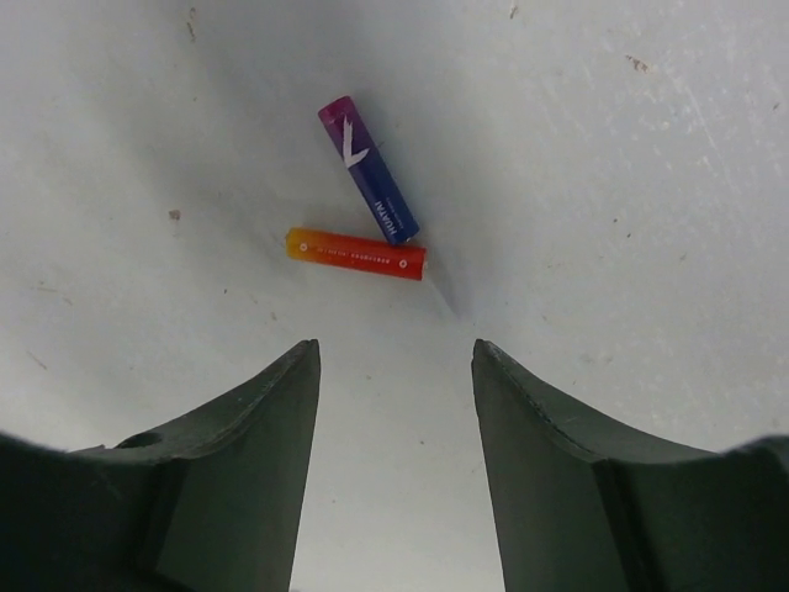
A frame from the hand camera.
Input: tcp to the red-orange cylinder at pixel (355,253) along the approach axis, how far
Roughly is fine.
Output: 2 centimeters
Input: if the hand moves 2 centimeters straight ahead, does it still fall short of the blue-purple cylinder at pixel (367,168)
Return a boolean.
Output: true
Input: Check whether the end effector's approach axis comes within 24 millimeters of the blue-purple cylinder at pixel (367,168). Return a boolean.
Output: false
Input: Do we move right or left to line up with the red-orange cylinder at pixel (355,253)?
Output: left
